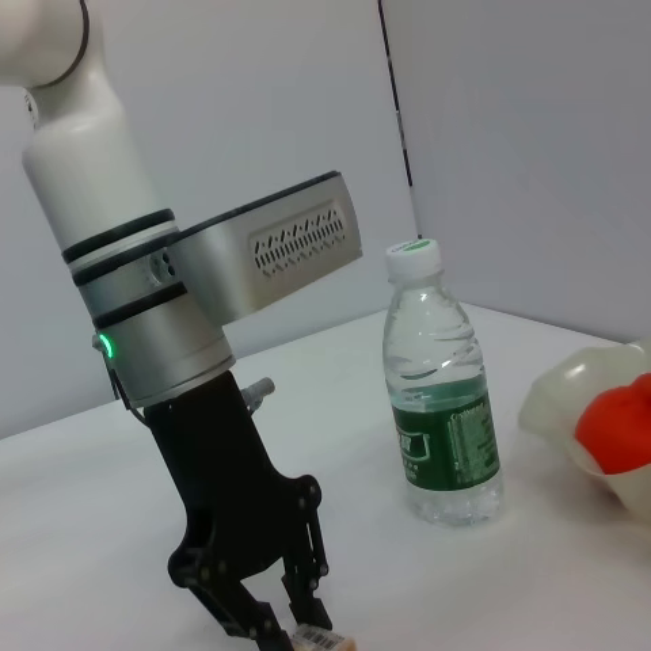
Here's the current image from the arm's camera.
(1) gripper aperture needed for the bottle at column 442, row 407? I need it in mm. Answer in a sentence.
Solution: To grasp the bottle at column 442, row 407, the gripper must open about 59 mm.
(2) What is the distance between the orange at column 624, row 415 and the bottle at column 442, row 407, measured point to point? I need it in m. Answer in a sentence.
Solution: In the real scene, the orange at column 624, row 415 and the bottle at column 442, row 407 are separated by 0.108 m, point to point.
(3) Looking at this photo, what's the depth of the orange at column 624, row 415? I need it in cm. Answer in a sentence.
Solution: From the lens, the orange at column 624, row 415 is about 49.5 cm away.
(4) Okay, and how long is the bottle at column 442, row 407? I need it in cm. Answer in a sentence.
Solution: In real life, the bottle at column 442, row 407 is about 18.0 cm long.
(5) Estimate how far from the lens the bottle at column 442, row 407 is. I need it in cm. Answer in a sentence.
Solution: The bottle at column 442, row 407 sits 49.3 cm from the camera.
